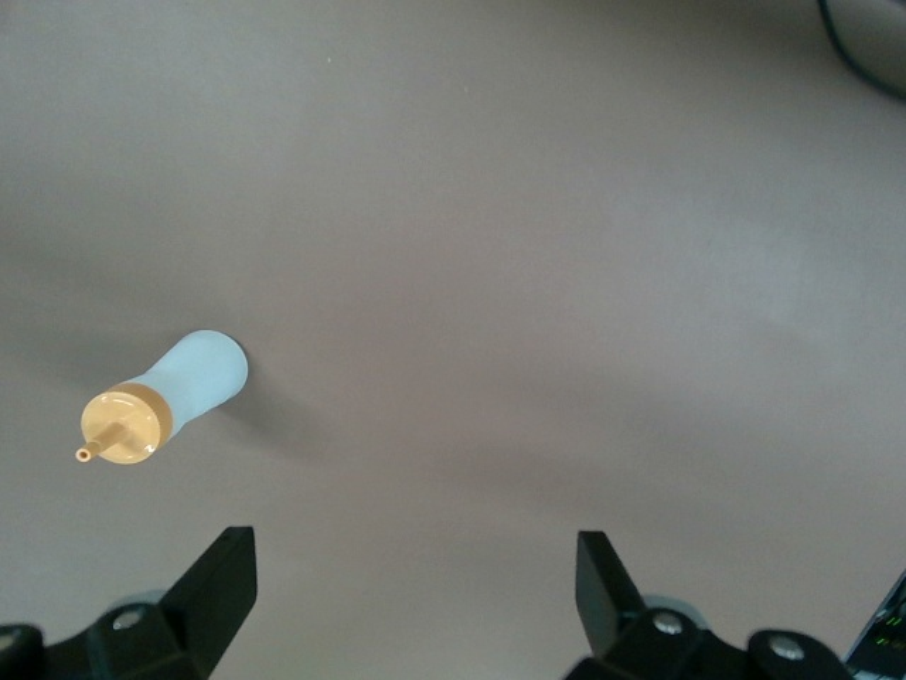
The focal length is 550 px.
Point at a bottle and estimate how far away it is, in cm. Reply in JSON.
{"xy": [143, 411], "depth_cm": 37.0}
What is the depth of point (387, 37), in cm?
46.2
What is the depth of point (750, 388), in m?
0.55
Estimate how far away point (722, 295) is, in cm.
52.4
